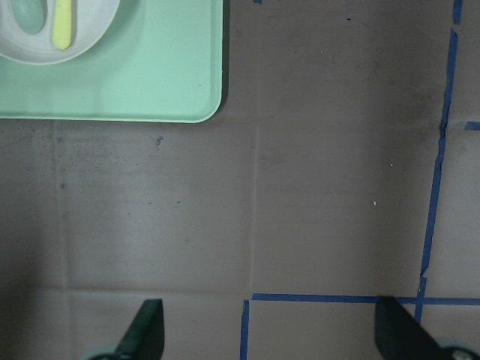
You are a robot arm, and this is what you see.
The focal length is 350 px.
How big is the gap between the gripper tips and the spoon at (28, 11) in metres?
0.436
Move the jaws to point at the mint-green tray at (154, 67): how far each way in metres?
left 0.119; up 0.165
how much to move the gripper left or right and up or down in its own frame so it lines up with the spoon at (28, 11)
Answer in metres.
left 0.261; up 0.228
